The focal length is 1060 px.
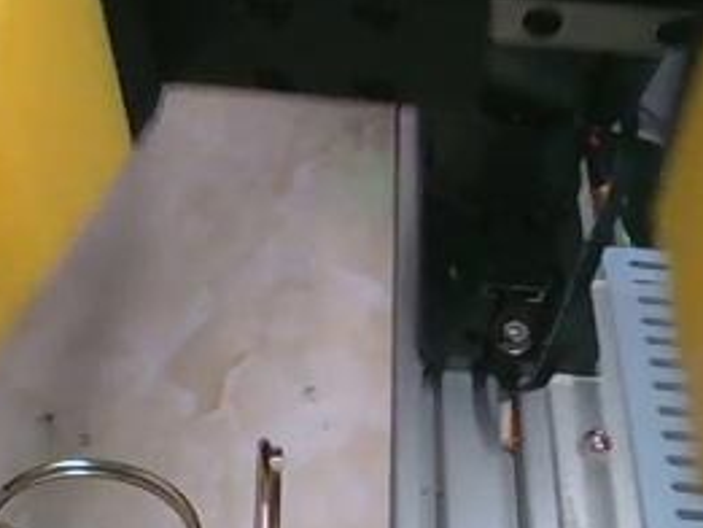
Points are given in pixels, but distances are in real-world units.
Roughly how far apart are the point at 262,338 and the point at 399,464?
0.247ft

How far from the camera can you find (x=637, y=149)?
0.515 meters

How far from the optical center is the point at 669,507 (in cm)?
39.5

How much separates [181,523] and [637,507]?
16.4 cm

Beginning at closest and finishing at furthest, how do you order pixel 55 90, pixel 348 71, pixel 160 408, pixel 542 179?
pixel 55 90 → pixel 348 71 → pixel 160 408 → pixel 542 179

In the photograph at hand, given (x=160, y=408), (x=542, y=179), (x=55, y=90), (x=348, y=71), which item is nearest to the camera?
(x=55, y=90)

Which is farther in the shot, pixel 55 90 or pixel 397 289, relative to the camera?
pixel 397 289

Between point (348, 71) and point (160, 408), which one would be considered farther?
point (160, 408)

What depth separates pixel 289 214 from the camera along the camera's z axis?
47.0cm

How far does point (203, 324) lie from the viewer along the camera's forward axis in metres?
0.426

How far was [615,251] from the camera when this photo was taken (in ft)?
1.554

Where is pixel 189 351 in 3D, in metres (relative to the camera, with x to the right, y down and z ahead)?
(-0.064, 0.034, 0.417)

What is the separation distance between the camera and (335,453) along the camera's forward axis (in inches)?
15.53

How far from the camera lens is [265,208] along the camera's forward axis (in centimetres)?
47.0

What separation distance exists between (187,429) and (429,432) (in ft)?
0.300

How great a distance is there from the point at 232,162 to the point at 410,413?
5.92 inches

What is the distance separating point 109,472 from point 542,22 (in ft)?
0.866

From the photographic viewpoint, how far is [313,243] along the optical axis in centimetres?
46.0

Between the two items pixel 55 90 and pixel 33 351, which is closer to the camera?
pixel 55 90

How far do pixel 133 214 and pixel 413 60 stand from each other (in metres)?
0.319

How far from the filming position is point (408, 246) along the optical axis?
464 millimetres

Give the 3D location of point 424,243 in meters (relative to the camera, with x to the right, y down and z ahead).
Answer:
(0.030, -0.009, 0.458)

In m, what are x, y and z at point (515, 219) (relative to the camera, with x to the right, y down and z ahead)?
(0.068, -0.019, 0.452)
